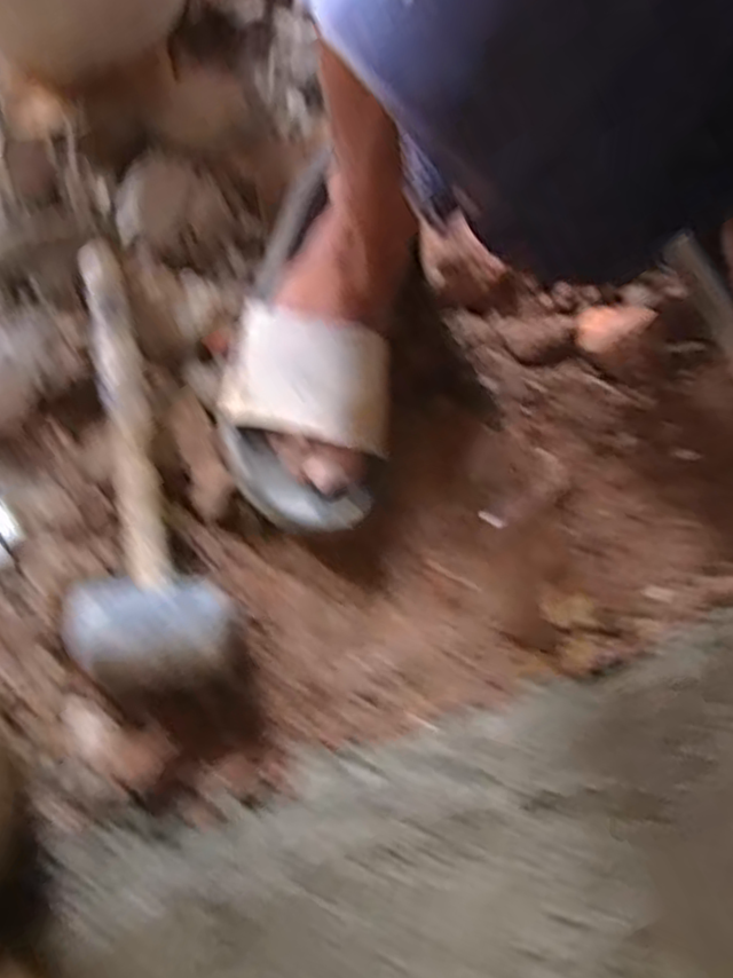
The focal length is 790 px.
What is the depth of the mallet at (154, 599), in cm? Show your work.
Opposite edges: (107, 244), (107, 688)
Actual size: about 30.2 cm
Size in the image = 688 - 244 = 444 px
Depth = focal length * actual size / size in the image = 790 * 30.2 / 444 = 53.7 cm
